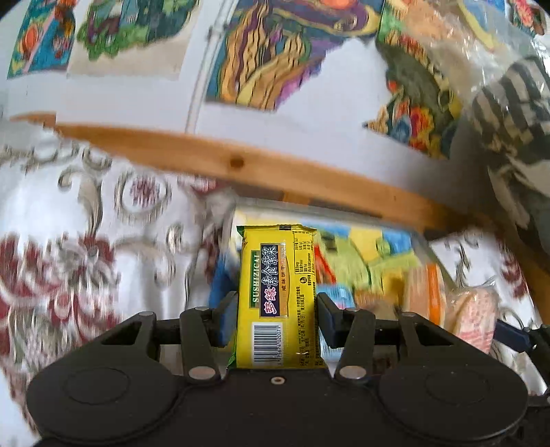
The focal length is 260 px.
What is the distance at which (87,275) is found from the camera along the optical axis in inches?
6.71

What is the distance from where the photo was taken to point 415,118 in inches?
17.27

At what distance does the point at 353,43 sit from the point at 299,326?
481 millimetres

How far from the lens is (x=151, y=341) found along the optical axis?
0.074 metres

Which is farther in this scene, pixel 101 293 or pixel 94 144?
pixel 94 144

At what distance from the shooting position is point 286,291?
155 mm

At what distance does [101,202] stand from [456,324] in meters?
0.329

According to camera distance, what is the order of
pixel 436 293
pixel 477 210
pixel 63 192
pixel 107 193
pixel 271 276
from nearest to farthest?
pixel 271 276, pixel 63 192, pixel 107 193, pixel 436 293, pixel 477 210

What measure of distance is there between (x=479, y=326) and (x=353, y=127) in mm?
405

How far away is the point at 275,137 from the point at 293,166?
0.273 feet

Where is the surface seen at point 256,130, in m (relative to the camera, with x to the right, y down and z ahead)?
(-0.039, -0.187, 0.423)

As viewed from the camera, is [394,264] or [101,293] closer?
[101,293]

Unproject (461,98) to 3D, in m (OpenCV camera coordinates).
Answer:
(0.314, -0.238, 0.307)

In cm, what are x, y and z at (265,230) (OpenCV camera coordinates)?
(-0.9, -0.5, 18.3)

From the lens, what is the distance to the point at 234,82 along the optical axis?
376mm

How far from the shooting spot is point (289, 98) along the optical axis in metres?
0.404

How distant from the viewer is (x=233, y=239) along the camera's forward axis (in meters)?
0.360

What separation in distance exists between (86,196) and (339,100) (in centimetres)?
42.5

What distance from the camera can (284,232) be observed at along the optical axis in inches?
7.14

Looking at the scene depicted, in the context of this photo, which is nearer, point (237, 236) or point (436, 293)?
point (436, 293)

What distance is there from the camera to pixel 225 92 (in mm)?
382

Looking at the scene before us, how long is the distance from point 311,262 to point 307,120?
34.3 centimetres

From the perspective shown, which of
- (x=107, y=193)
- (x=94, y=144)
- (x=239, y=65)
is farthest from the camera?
(x=239, y=65)
